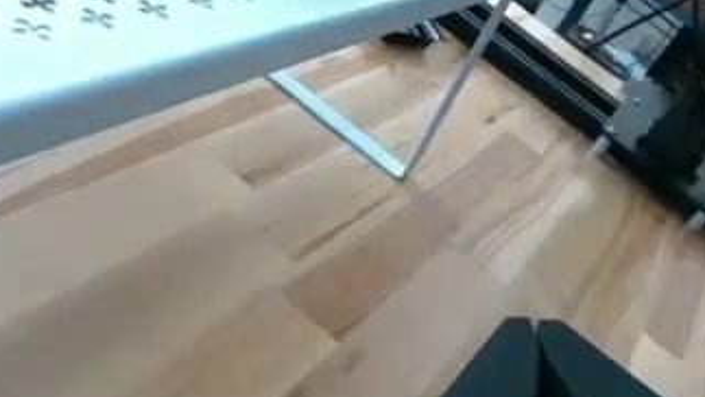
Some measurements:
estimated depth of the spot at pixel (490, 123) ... 55.8 centimetres.
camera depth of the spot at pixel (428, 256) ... 40.4 centimetres.
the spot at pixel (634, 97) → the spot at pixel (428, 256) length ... 36.4 centimetres.
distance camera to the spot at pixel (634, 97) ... 65.6 centimetres.
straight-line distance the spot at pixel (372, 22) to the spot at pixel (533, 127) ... 37.2 centimetres.
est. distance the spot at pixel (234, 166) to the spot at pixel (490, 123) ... 24.0 centimetres.
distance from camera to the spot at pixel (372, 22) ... 24.1 centimetres.
